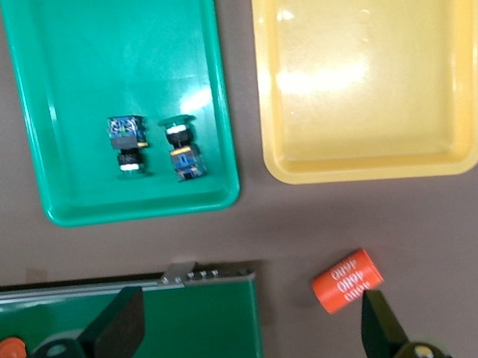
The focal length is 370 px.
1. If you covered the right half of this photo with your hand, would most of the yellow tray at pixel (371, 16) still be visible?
no
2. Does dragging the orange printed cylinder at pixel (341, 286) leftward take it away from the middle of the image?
no
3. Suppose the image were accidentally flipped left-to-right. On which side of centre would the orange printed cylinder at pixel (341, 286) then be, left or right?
left
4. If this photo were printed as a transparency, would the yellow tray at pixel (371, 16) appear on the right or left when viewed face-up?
right
